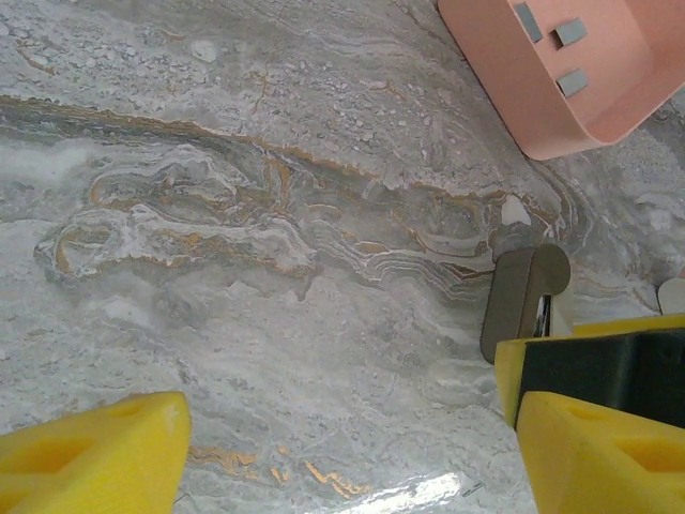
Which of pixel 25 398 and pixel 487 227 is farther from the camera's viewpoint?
pixel 487 227

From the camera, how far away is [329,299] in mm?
189

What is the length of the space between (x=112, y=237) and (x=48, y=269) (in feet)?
0.078

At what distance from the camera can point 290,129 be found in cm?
19.3

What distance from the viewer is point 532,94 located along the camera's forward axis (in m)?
0.215

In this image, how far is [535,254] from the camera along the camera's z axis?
205 mm

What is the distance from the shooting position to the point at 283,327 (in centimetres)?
18.0

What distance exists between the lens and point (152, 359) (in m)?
0.159

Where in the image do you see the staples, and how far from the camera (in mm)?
(568, 32), 269 mm

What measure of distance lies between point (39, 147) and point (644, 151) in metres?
0.355

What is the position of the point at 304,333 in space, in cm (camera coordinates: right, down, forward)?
(-1.9, 3.3, 18.3)

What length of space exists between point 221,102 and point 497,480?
22.5 cm

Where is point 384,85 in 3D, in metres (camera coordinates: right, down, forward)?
(0.019, -0.089, 0.217)

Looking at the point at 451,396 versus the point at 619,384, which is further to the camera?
the point at 451,396

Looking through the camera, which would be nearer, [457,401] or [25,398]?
[25,398]

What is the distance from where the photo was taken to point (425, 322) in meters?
0.207

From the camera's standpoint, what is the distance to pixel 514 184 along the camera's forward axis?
0.242 m

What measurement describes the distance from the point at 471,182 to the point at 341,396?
0.432 ft
